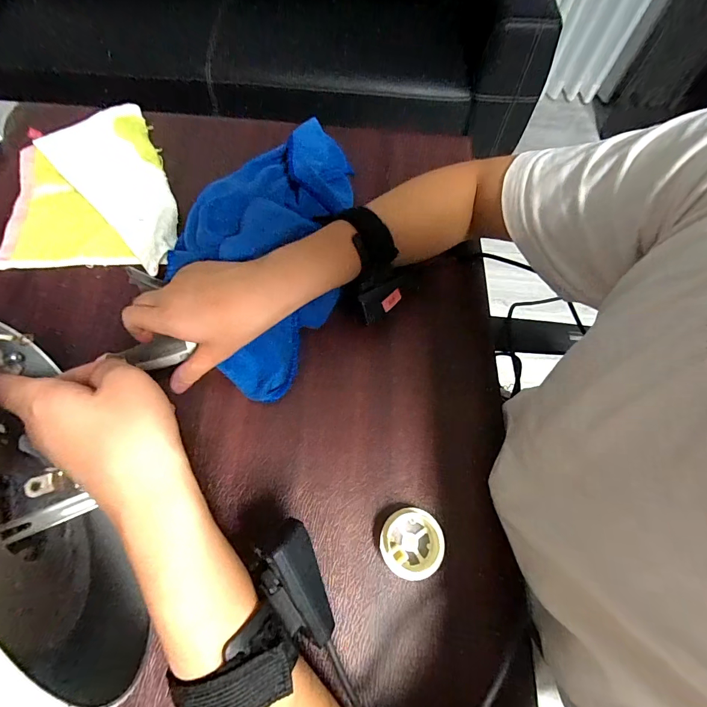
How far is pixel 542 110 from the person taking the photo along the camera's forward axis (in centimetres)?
207.3

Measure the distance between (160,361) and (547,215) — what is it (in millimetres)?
345

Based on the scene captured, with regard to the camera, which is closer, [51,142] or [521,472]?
[521,472]

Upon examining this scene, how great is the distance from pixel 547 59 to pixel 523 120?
0.197 metres

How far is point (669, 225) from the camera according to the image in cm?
22.1

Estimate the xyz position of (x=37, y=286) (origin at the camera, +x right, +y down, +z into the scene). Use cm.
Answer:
(-32.6, -6.9, 39.3)

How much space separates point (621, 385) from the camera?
216 millimetres

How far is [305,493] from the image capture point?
319 millimetres

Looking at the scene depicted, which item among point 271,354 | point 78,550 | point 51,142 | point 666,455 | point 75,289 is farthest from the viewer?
point 51,142

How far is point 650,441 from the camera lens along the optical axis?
18.5 centimetres

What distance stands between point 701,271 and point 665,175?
0.069 m

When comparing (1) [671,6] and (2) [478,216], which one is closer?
(2) [478,216]

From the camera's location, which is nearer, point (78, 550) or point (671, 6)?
point (78, 550)

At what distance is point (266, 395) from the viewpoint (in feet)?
1.122

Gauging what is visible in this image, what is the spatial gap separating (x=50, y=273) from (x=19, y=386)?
253 millimetres

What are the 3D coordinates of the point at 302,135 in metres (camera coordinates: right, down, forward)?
(-0.060, -0.257, 0.442)

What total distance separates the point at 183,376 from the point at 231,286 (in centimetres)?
9.2

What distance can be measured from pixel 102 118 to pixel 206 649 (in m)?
0.567

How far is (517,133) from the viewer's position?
4.619 ft

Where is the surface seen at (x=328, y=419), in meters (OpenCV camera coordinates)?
(-0.022, 0.059, 0.344)

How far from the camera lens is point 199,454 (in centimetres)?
33.1

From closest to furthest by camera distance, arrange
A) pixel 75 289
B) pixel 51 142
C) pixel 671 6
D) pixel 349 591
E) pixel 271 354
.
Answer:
pixel 349 591, pixel 271 354, pixel 75 289, pixel 51 142, pixel 671 6

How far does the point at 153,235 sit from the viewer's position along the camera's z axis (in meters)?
0.405
